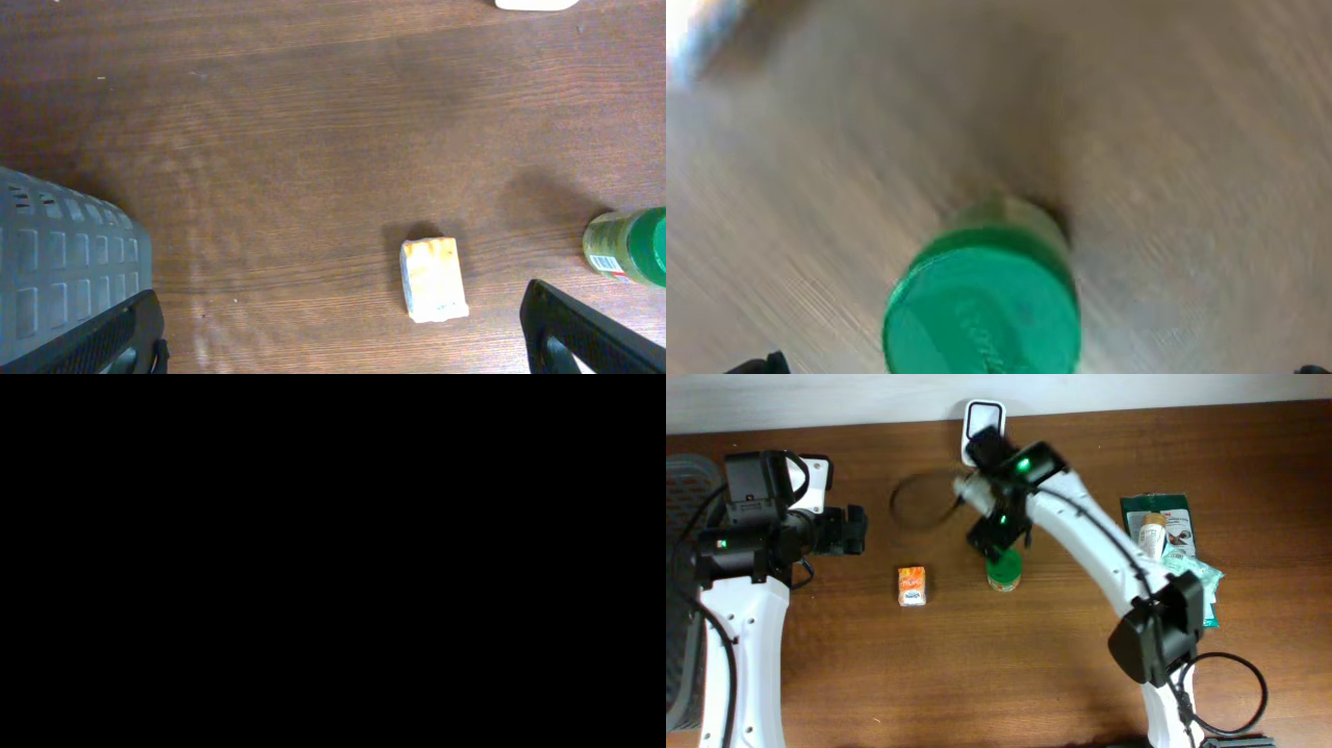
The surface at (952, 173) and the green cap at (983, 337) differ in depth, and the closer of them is the green cap at (983, 337).
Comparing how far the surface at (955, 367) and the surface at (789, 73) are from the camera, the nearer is the surface at (955, 367).
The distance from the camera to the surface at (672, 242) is 25.4 centimeters.
